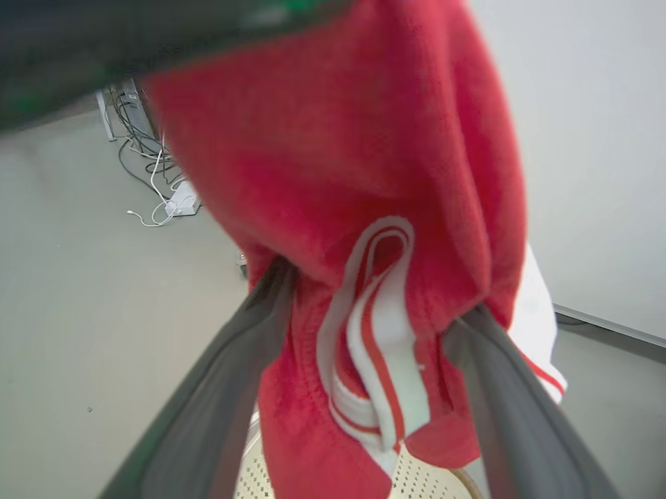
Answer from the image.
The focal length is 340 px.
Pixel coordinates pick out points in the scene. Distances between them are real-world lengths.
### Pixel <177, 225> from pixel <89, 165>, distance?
about 78.7 centimetres

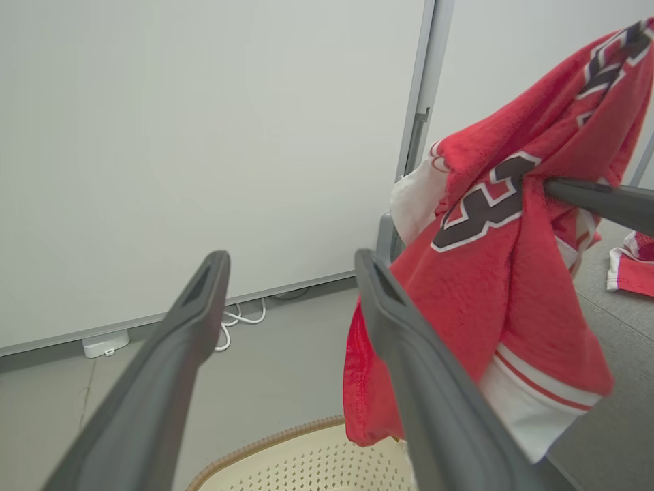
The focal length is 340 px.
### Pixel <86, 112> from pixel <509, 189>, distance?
about 60.0 centimetres

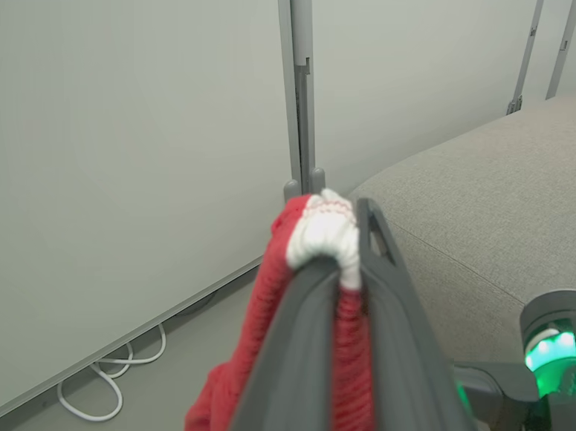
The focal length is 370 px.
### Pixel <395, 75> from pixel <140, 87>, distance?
about 59.4 centimetres

